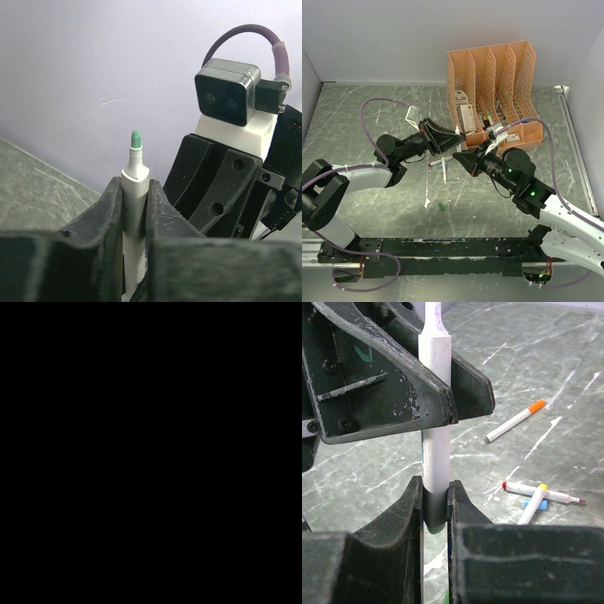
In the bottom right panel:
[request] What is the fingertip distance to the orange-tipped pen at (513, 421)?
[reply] From the fingertips, the distance to the orange-tipped pen at (513, 421) comes to 34.7 centimetres.
